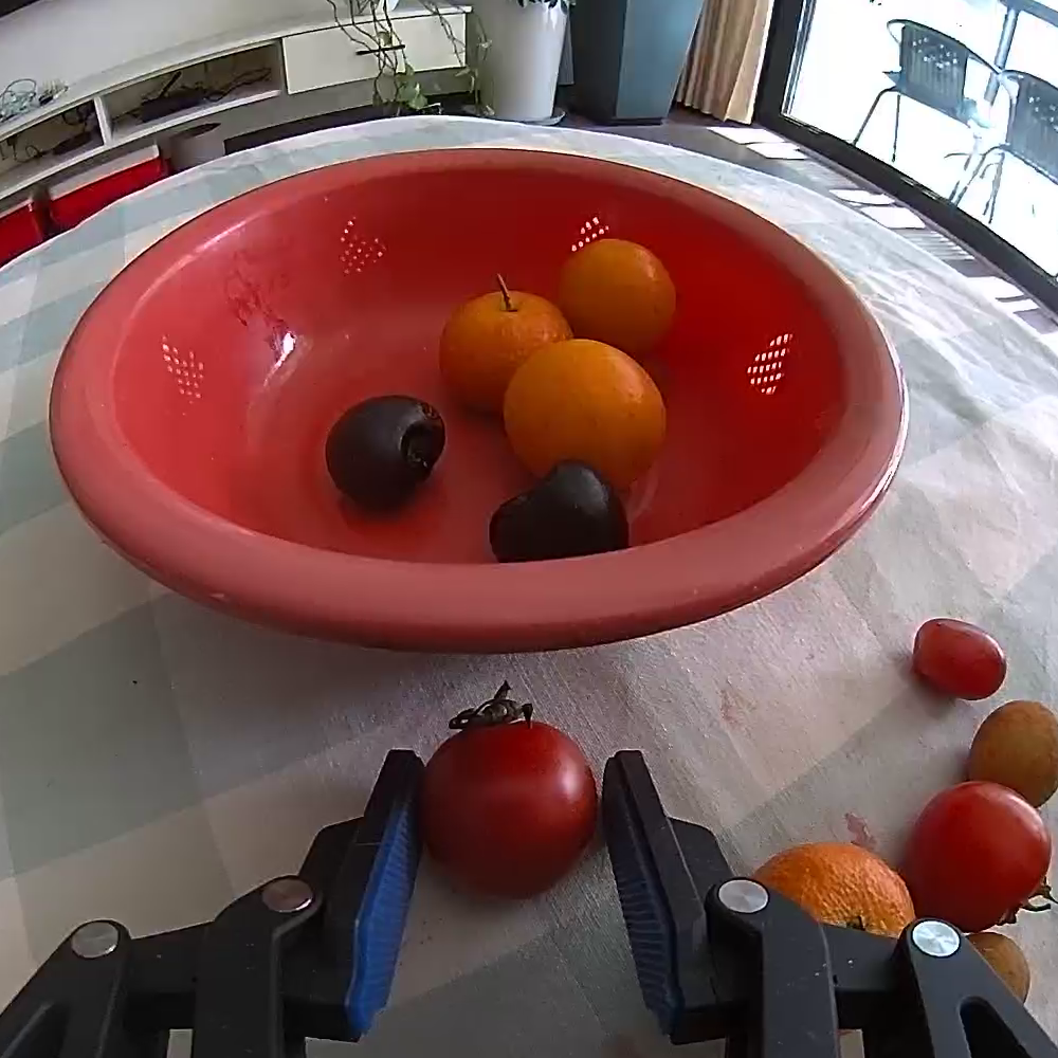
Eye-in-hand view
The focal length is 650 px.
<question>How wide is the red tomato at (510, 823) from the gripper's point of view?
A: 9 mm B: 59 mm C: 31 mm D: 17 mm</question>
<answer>C</answer>
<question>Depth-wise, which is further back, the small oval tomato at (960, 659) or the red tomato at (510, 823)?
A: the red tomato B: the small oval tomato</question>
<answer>B</answer>
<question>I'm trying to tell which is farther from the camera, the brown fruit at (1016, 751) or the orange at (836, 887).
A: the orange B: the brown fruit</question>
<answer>B</answer>
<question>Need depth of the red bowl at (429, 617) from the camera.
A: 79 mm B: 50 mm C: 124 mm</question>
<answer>A</answer>
